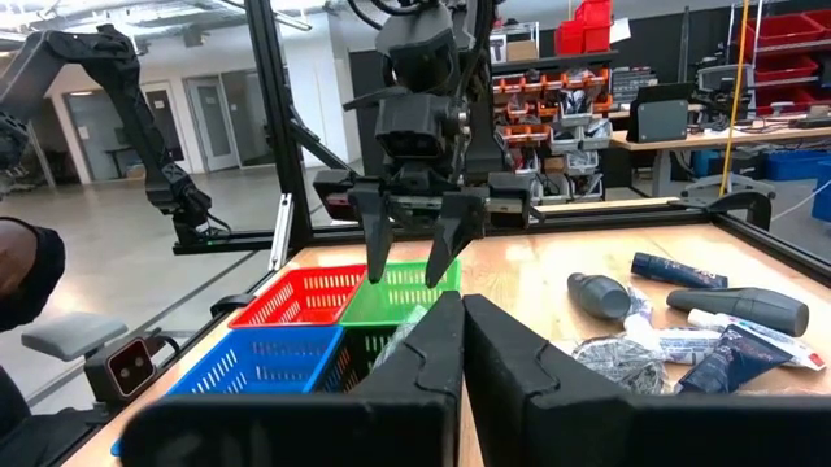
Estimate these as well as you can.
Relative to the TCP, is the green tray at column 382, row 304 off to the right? no
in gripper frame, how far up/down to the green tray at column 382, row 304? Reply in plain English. For the arm to point straight at the green tray at column 382, row 304, its up/down shift in the gripper's frame is 20.4 cm down.
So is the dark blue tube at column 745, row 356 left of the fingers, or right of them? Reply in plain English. Relative to the gripper, the dark blue tube at column 745, row 356 is on the right.
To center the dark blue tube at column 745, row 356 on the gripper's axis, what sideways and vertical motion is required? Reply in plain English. To center the dark blue tube at column 745, row 356 on the tool axis, the gripper moves 25.7 cm right and 15.8 cm down.
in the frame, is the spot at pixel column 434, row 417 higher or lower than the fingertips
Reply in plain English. The spot at pixel column 434, row 417 is lower in the frame.
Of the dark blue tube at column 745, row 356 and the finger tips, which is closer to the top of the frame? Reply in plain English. The finger tips are nearer the top of the frame than the dark blue tube at column 745, row 356.
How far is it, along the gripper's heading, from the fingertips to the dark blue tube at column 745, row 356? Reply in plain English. Measured along the approach axis, the fingertips are short of the dark blue tube at column 745, row 356 by 18.8 cm.
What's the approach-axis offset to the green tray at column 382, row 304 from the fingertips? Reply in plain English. Projected onto the approach axis, the distance from the fingertips to the green tray at column 382, row 304 comes to 35.4 cm.
